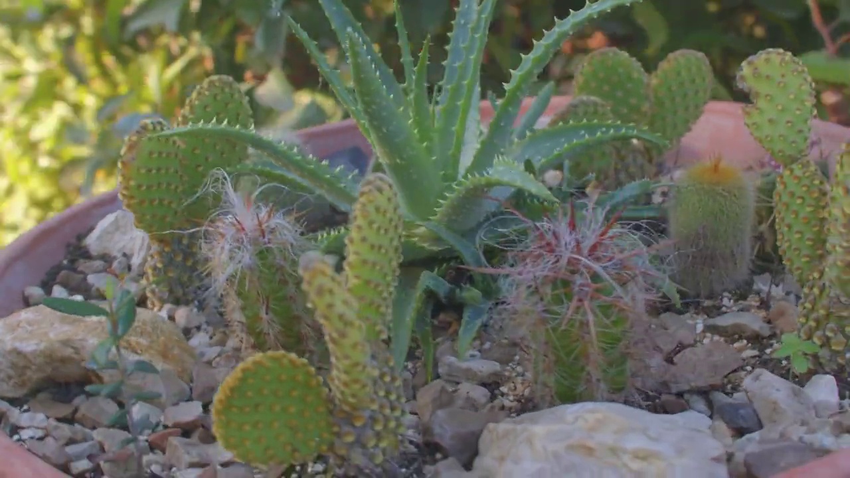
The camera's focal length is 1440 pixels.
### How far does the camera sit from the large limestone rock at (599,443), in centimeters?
about 57.3 cm

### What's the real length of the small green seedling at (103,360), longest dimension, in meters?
about 0.078 m

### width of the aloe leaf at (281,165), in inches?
about 0.7 in

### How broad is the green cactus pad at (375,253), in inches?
about 0.8 in

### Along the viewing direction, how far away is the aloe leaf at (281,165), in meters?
about 0.733 m

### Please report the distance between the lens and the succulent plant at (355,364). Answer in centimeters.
about 55.5 cm

